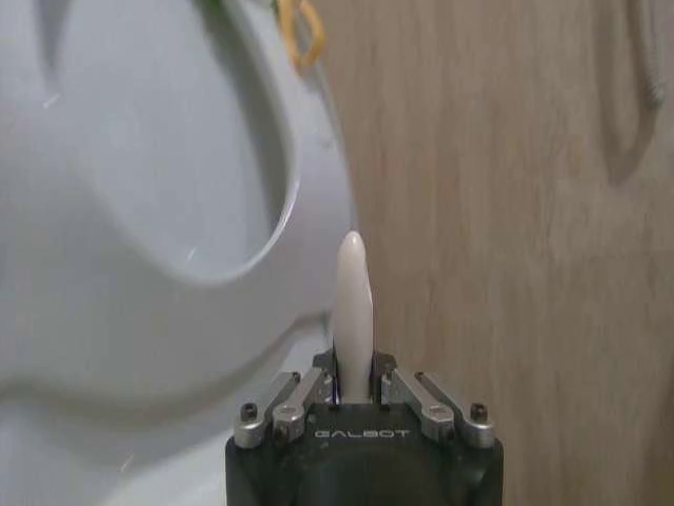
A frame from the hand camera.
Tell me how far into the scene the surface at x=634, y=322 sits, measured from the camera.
0.514 m.
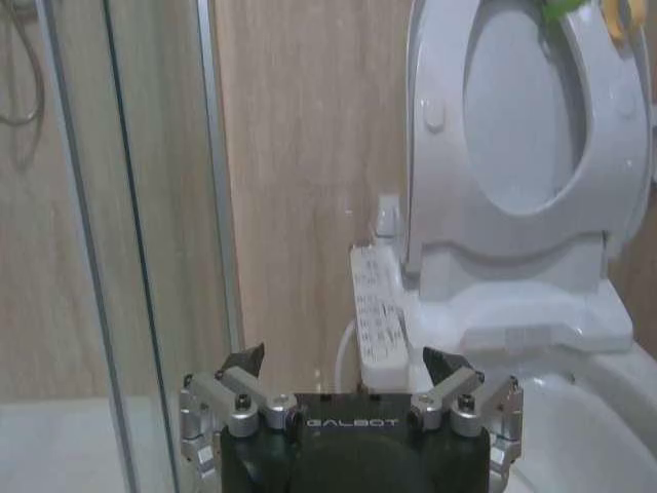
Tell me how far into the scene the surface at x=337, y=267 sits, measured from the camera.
0.915 m.
